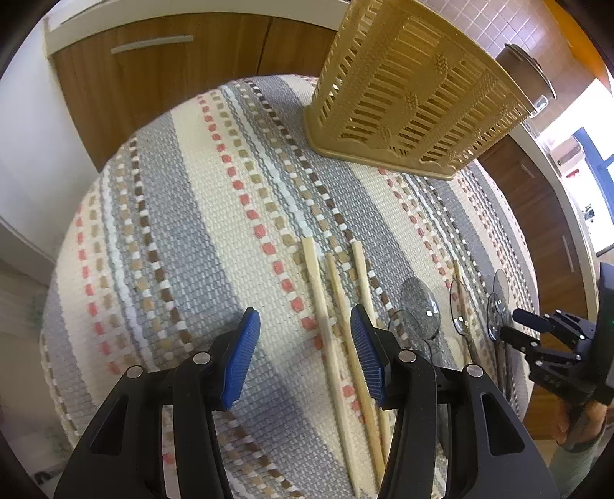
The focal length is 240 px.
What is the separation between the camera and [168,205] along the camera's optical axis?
5.38 inches

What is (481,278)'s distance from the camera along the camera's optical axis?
0.657ft

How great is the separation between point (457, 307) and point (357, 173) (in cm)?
14.9

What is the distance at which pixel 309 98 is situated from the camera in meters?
0.210

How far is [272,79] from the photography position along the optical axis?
209mm

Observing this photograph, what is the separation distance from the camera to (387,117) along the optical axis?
0.146 m

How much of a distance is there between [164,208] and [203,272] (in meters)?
0.053

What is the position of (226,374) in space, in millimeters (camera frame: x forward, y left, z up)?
(71, 28, -42)

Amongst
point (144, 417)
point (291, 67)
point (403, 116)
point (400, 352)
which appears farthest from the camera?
point (291, 67)

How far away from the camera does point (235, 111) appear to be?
0.178 m

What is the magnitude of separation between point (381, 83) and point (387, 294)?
0.479ft

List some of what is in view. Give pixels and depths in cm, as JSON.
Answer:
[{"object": "basket", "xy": [414, 95], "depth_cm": 12.3}, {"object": "chopsticks", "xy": [325, 327], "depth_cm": 13.9}, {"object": "cloth", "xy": [199, 215], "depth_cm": 14.1}]

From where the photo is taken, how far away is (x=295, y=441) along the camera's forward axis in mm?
112

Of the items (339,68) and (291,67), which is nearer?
(339,68)

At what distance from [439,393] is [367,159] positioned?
0.186m

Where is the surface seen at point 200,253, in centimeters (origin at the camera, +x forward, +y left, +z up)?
(13.4, 6.5, 0.1)

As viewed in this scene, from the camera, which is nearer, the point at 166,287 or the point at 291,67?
the point at 166,287

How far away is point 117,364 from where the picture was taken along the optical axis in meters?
0.096
